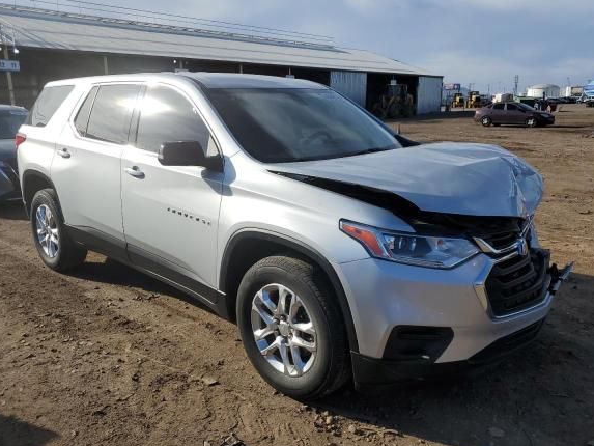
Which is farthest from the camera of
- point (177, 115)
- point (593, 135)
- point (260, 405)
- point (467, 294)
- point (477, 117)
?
point (477, 117)

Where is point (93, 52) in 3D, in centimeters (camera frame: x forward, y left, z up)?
(2870, 1064, 893)

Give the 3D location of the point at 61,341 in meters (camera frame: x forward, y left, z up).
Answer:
(4.04, 1.74, -0.88)

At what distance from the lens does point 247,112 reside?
12.6 ft

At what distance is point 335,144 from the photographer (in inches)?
156

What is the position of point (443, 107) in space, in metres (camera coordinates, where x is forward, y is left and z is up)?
(68.52, -18.20, 14.40)

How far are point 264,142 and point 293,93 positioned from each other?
0.88 metres

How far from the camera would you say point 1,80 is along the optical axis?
27337mm

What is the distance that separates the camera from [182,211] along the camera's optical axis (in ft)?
12.3

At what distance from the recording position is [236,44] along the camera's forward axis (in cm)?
4581

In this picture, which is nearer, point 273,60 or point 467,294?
point 467,294

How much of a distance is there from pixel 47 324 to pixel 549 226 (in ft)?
20.6

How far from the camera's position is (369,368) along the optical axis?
2.82 m

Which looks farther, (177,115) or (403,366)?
(177,115)

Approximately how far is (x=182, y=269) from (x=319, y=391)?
1.37 meters

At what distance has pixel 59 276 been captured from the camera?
5.48 meters

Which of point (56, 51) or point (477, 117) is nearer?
point (56, 51)

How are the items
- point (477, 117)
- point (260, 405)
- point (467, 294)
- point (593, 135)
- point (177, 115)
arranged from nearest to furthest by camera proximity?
point (467, 294) → point (260, 405) → point (177, 115) → point (593, 135) → point (477, 117)

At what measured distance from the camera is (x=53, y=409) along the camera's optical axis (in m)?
3.18

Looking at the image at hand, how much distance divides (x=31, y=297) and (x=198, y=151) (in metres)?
2.55

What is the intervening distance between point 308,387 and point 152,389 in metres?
1.01

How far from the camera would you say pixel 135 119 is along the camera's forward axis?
14.1 feet

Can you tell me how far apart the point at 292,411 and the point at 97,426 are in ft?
3.56
